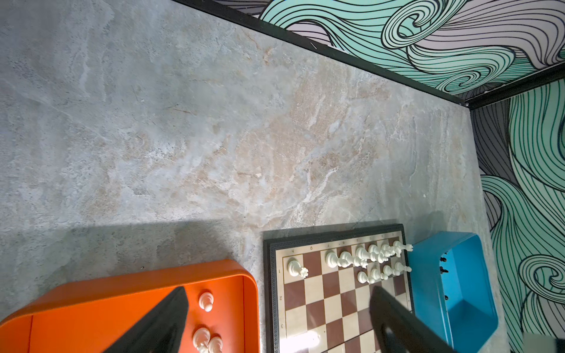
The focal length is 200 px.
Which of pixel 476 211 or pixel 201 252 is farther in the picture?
pixel 476 211

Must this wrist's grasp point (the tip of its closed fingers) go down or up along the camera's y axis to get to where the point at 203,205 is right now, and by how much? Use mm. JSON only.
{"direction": "up", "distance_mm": 24}

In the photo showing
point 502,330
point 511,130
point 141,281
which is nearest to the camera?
point 141,281

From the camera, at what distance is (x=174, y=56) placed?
0.249 metres

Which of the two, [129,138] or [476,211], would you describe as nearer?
[129,138]

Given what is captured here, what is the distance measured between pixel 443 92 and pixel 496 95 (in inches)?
6.79

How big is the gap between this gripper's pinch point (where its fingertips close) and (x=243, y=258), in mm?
172

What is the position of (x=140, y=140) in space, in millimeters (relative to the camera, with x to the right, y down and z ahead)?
(-154, -43, 222)

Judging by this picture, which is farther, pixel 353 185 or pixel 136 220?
pixel 353 185

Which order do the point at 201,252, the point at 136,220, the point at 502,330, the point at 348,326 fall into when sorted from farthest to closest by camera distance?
the point at 502,330 → the point at 348,326 → the point at 201,252 → the point at 136,220

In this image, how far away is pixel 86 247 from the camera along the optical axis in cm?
19.0

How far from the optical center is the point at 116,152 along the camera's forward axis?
0.691 ft

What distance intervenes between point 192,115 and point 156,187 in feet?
0.304

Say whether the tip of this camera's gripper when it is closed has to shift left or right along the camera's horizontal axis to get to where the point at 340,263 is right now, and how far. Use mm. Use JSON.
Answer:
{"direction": "right", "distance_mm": 86}

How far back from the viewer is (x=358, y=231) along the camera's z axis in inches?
13.06

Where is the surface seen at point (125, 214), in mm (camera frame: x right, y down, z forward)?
(-160, 32, 207)

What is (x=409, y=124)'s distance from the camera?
1.527ft

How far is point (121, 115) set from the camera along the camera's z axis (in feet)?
0.710

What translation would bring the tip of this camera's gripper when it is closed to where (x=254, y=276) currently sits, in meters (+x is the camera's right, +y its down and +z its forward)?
(-0.030, 0.064, 0.165)

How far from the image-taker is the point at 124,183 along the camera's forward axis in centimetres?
21.0

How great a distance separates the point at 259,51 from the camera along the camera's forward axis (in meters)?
0.307

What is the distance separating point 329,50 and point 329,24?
0.151 feet

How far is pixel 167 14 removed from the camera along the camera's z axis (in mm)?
252

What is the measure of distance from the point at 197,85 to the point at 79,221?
0.613 ft

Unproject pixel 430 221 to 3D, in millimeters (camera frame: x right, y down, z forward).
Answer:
(346, 85, 453)

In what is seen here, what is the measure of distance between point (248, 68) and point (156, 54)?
11.7cm

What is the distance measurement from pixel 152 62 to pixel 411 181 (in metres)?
0.506
